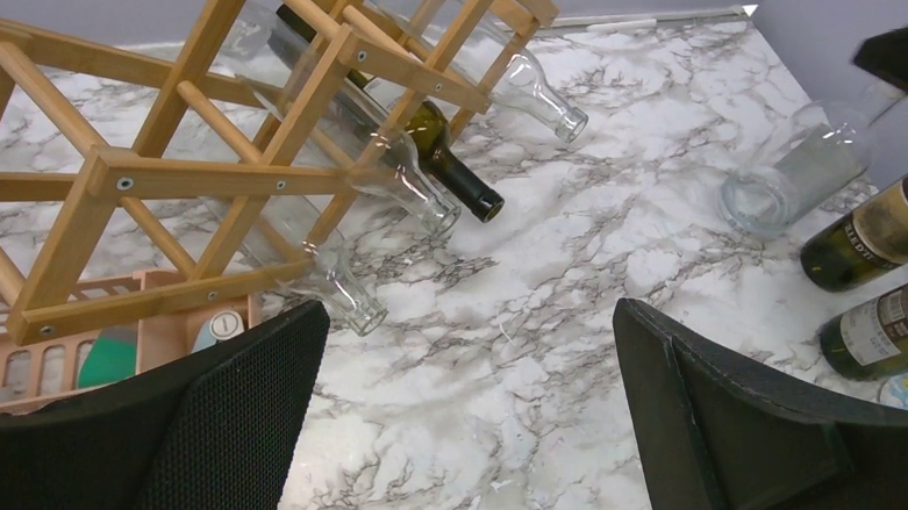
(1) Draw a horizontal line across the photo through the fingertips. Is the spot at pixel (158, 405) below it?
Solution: yes
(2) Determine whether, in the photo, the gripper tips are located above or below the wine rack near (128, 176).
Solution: below
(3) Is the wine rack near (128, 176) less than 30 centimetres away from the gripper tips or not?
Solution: yes
